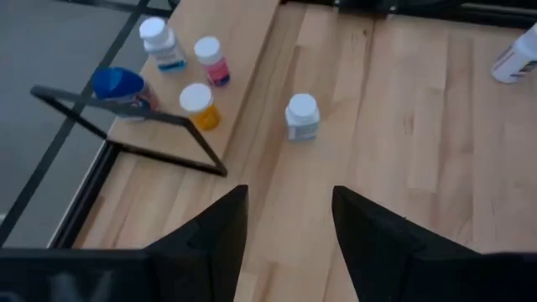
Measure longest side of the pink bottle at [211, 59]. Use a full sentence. Lengthwise, the pink bottle at [211, 59] comes in at around 7.9cm.
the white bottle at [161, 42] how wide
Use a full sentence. From the image, the width of the white bottle at [161, 42] is estimated at 5.1cm.
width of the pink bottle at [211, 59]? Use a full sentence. A gripper closing on the pink bottle at [211, 59] needs an opening of about 3.1cm.
